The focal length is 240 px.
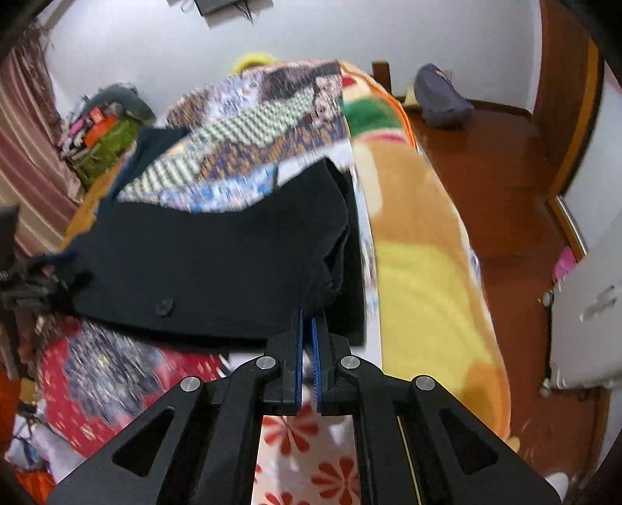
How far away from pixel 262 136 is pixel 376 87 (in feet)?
0.898

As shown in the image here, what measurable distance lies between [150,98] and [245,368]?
2028mm

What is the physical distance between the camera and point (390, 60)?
1.059m

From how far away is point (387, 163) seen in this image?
258mm

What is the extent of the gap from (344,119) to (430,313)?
0.345 meters

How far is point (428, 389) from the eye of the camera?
0.062 m

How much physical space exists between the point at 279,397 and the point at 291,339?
3.1 centimetres

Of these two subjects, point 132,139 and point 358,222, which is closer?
point 358,222

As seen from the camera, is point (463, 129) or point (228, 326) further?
point (463, 129)

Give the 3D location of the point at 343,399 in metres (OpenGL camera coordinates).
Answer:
(0.013, -0.046, -0.067)

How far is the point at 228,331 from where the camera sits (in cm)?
16.3

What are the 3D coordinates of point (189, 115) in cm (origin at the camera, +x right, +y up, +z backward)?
(-39.6, 49.2, -65.6)

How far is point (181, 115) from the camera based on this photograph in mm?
662

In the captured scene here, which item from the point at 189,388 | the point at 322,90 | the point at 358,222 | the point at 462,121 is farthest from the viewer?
the point at 462,121

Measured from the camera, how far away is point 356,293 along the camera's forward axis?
6.73 inches

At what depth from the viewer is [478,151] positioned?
0.986 m

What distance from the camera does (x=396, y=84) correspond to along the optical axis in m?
1.214

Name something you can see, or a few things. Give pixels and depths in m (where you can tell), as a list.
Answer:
- wooden floor (505, 175)
- pants (218, 272)
- yellow-orange blanket (420, 272): 0.185 m
